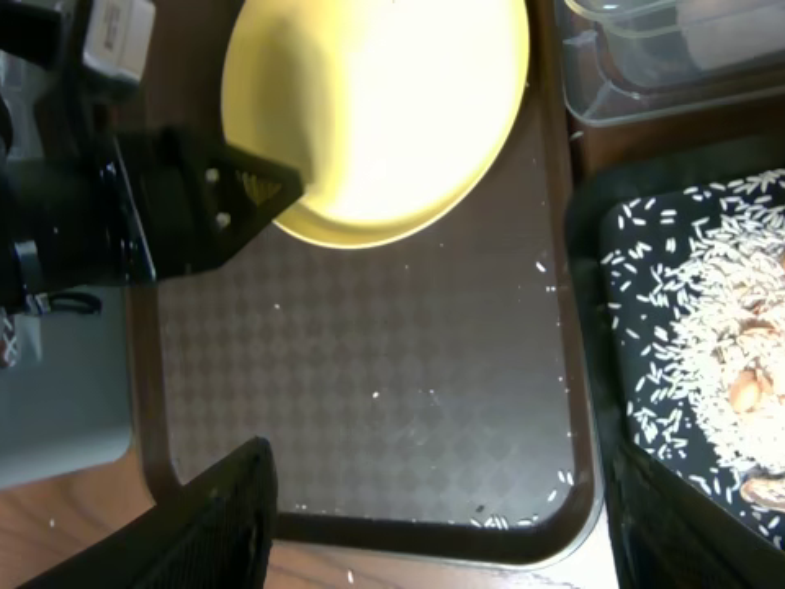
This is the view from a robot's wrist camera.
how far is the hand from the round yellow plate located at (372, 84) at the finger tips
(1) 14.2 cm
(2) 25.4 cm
(2)
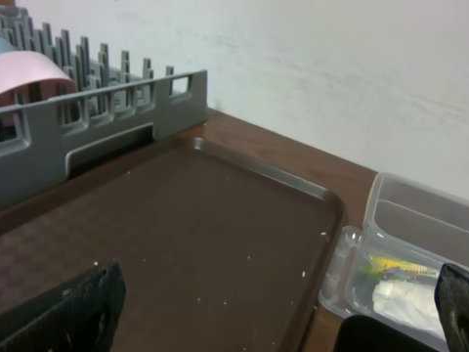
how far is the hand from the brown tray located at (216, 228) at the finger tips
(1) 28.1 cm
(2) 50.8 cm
(1)
